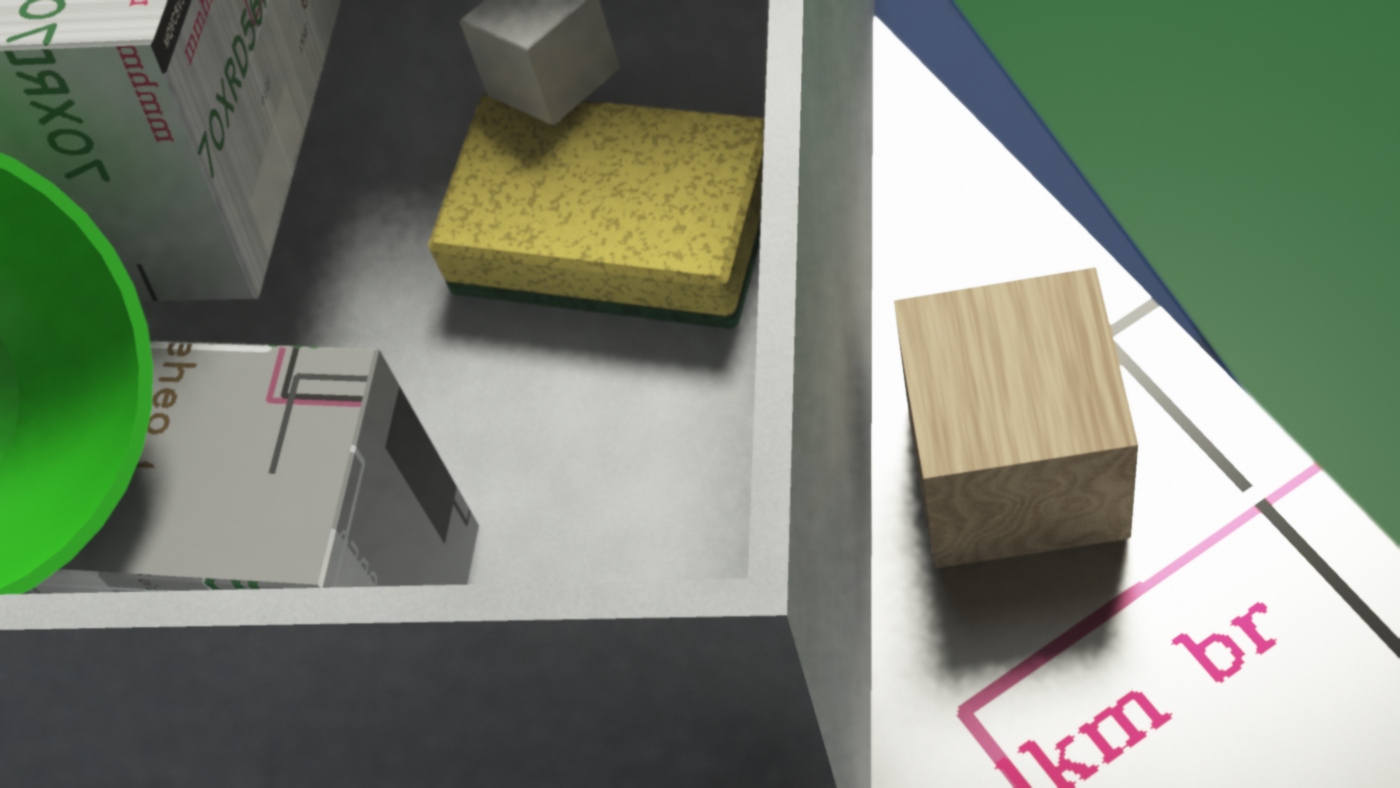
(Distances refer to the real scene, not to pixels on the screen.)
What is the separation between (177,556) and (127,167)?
91 mm

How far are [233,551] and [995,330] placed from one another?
185mm

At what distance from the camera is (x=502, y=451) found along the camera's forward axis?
1.761 feet

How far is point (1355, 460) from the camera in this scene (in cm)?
141.1

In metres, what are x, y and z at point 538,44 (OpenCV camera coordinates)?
(-0.043, -0.094, 0.534)

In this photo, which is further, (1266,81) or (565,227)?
(1266,81)

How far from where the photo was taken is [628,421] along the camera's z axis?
1.756ft

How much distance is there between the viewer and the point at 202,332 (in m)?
0.57

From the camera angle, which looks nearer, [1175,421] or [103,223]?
[103,223]

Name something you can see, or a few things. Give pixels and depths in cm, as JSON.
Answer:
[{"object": "sponge", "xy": [606, 211], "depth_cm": 54.0}]

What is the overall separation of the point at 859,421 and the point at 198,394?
15.6 cm

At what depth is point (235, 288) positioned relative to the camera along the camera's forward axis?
1.577 ft

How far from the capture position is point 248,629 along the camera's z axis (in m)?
0.33

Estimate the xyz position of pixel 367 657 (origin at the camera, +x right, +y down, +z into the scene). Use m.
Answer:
(-0.057, 0.045, 0.343)

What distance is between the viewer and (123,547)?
16.98 inches

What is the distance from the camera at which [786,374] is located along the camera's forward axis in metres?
0.34

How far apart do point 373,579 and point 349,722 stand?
0.08m

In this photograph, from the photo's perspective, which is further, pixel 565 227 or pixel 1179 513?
pixel 565 227
